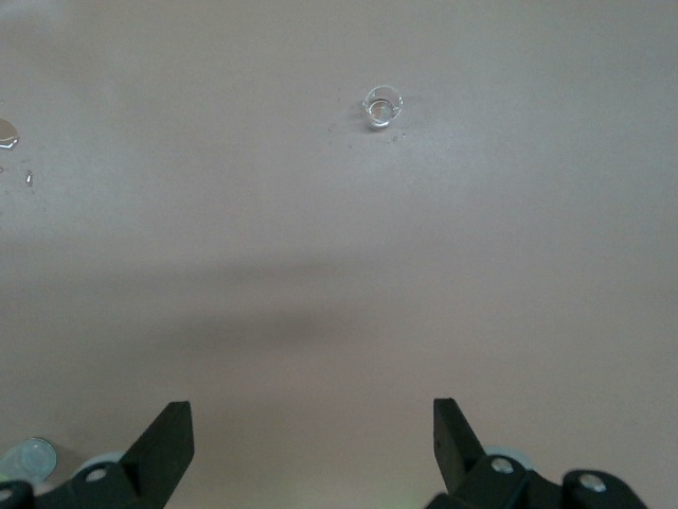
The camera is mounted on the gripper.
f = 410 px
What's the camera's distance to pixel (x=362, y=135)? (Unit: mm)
597 mm
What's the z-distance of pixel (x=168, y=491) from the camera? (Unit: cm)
12.9 cm
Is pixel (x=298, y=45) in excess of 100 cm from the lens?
no
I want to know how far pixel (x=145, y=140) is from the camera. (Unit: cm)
61.0 cm
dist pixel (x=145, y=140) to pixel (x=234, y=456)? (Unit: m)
0.523 m
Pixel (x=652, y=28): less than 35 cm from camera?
no
